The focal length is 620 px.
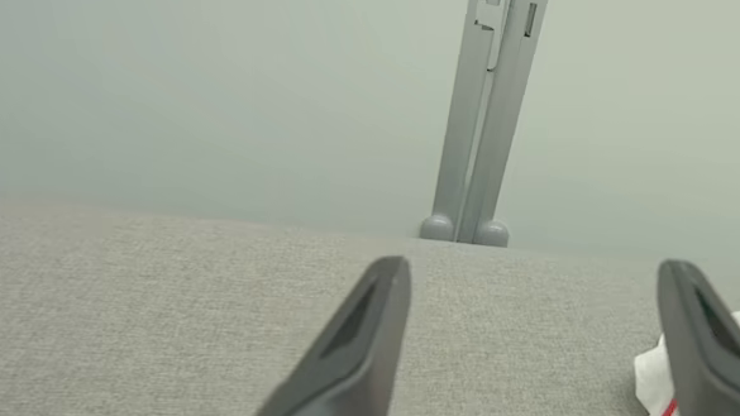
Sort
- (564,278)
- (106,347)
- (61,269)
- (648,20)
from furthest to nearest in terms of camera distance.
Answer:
1. (648,20)
2. (564,278)
3. (61,269)
4. (106,347)

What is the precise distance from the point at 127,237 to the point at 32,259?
51 millimetres

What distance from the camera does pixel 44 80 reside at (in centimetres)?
70.1

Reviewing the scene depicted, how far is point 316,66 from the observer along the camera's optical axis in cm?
68.8

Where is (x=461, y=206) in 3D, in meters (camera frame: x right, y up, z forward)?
(0.113, 0.003, 0.761)

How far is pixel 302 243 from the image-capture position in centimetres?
42.2

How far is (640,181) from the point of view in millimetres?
740

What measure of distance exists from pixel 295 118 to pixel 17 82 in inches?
10.59

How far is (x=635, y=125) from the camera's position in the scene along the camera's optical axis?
707 millimetres

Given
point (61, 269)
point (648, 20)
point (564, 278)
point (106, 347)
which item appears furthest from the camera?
point (648, 20)

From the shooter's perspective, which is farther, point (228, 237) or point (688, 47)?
point (688, 47)

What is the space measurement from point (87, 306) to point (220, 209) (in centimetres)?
43.2

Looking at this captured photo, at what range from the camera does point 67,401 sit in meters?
0.28

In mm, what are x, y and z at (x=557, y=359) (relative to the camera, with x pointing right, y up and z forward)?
(101, -83, 322)

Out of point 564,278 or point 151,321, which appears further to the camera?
point 564,278

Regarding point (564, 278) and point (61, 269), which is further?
point (564, 278)

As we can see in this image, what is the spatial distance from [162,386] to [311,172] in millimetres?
471

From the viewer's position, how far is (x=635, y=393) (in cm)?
30.1

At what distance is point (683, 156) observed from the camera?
0.72 metres

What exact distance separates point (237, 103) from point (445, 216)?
266 mm

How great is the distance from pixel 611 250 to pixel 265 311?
22.95 inches

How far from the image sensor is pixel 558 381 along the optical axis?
306 millimetres

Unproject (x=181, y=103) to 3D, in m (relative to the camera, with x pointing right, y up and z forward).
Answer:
(-0.191, 0.109, 0.709)
